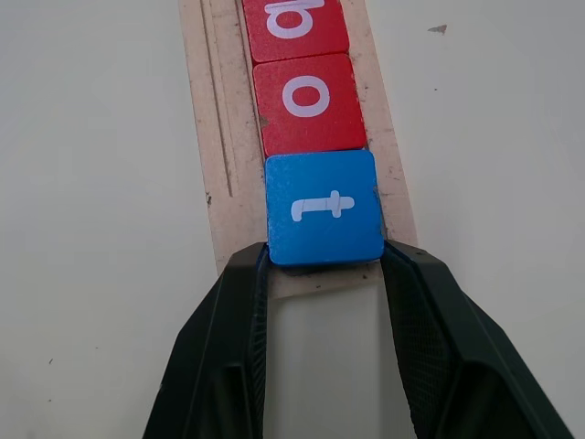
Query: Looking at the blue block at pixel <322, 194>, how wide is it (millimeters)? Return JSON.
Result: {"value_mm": 29}
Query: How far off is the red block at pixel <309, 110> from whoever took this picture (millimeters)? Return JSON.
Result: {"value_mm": 108}
